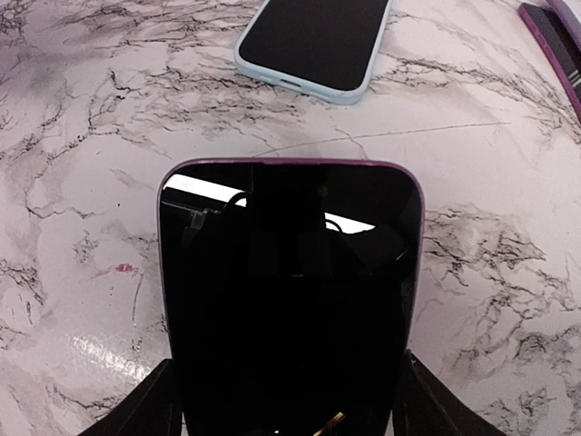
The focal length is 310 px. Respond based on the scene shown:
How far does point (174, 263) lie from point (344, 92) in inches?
4.59

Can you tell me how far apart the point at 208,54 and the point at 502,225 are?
195mm

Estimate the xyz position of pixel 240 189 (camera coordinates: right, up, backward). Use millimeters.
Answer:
(-10, 6, -74)

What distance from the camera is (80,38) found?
0.18m

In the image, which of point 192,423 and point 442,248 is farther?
point 442,248

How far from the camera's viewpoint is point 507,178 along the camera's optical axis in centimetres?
14.9

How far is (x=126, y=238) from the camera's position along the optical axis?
5.45 inches

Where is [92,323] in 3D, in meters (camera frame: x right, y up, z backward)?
(-0.093, -0.053, -0.127)

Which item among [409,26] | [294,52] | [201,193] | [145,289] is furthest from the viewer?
[409,26]

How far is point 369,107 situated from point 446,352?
0.13m

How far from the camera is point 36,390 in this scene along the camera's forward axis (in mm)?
116

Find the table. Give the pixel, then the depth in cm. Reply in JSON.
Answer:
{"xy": [82, 182], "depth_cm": 14.6}

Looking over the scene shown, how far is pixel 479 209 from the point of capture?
0.14 m

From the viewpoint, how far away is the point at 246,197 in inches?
2.97

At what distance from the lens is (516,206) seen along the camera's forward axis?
144 millimetres

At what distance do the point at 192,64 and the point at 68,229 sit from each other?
0.12 meters

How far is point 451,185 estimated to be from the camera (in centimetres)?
14.7

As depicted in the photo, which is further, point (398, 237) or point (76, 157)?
point (76, 157)

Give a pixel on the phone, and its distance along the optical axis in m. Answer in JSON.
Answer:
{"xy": [290, 300], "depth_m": 0.084}
